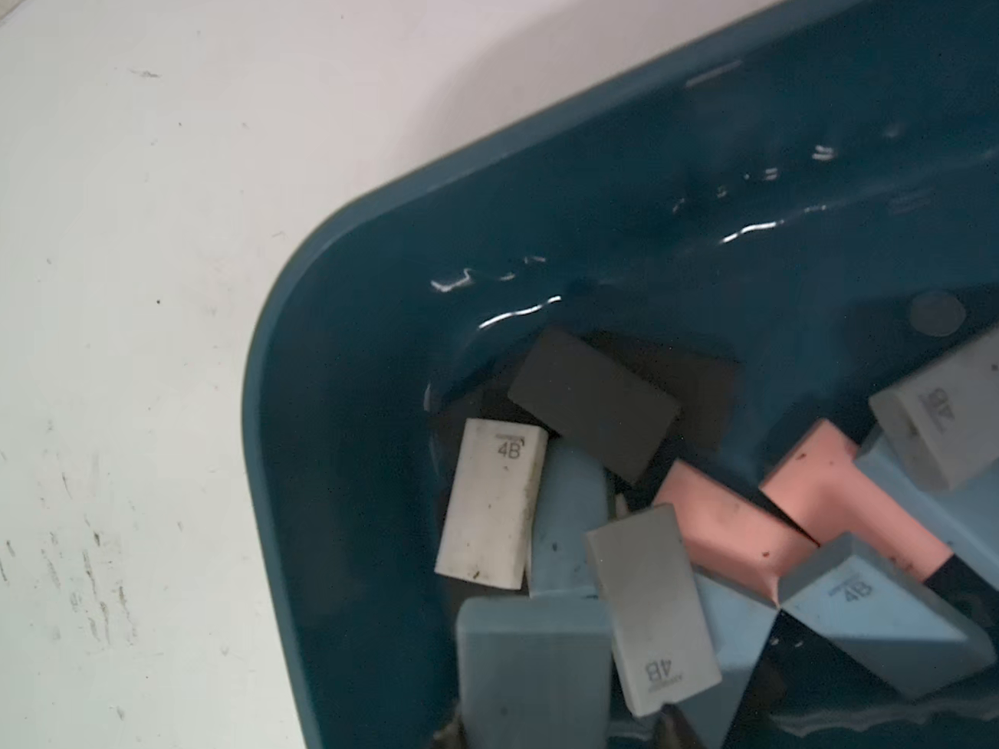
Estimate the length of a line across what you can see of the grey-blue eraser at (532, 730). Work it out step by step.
Real size ≈ 2.3 cm
Opposite edges: (464, 730), (606, 730)
Size in the image = 606 − 464 = 142 px
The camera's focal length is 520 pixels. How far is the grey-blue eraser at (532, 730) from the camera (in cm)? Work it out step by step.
Distance = focal length × real size / size in the image = 520 × 2.3 / 142 = 8.4 cm
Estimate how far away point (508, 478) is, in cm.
14.9
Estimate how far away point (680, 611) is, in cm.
13.1
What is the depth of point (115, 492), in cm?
23.5
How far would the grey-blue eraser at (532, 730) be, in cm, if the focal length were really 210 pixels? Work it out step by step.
Distance = focal length × real size / size in the image = 210 × 2.3 / 142 = 3.4 cm
